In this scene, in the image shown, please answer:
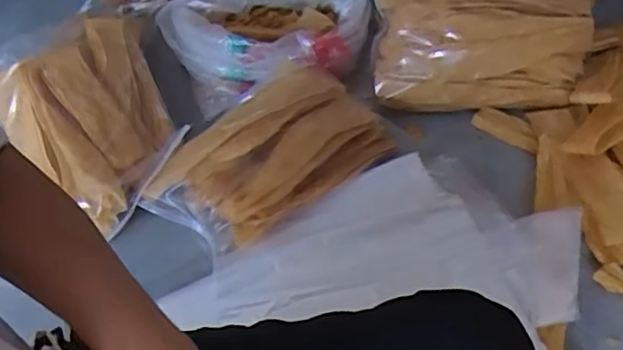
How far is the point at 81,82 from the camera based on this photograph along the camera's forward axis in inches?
43.51

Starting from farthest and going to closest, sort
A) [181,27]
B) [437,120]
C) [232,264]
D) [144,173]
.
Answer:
[181,27]
[437,120]
[144,173]
[232,264]

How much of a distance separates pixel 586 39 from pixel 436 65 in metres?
0.270

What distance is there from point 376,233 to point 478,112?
0.347 m

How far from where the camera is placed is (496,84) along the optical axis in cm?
111.0

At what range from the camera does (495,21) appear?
3.480 ft

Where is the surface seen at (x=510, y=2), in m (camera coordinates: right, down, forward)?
(0.341, -0.296, 1.054)

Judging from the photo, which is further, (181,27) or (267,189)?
(181,27)

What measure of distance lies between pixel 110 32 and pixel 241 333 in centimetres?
86.5

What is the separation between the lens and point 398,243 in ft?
3.094

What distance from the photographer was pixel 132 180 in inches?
40.97

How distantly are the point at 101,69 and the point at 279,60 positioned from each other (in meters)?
0.342

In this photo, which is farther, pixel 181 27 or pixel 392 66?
pixel 181 27

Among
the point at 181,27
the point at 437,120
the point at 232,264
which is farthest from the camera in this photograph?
the point at 181,27

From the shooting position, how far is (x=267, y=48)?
1148mm

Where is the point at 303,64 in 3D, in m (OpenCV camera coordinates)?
(-0.015, -0.208, 1.163)

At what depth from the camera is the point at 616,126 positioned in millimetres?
1045

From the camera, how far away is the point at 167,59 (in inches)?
53.57

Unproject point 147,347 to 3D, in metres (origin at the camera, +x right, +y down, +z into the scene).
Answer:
(-0.089, 0.093, 0.333)

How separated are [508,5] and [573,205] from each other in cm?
35.6

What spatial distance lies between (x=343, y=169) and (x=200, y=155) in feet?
0.792

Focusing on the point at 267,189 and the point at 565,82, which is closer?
the point at 267,189

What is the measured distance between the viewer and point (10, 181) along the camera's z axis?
0.375 metres
